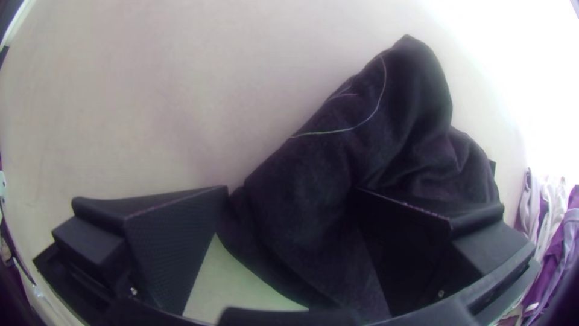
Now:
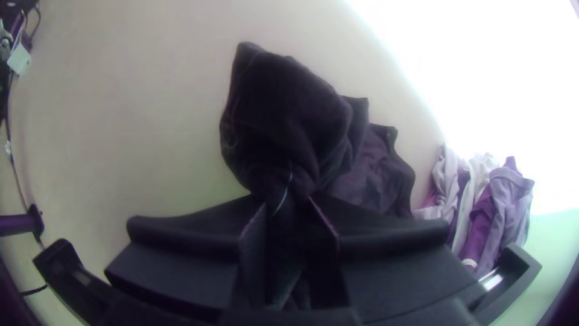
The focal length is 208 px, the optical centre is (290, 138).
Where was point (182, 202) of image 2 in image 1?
out of view
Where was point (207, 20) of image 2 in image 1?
[248, 63]
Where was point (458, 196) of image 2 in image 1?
[537, 232]
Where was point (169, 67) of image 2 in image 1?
hidden
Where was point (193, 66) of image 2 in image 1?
hidden
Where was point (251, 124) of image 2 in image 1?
moved
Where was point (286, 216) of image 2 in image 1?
moved
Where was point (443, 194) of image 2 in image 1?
[527, 232]
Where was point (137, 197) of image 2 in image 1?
out of view
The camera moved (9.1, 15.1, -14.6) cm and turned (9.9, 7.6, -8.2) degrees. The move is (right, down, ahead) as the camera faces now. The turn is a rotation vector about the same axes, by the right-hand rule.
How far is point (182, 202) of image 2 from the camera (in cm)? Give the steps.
Match in image 1: out of view, so can't triangulate
Depth by eye: about 20.4 cm
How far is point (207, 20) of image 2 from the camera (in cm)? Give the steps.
Match in image 1: (248, 63)
Lens distortion: too large to triangulate
Depth by eye: about 26.0 cm
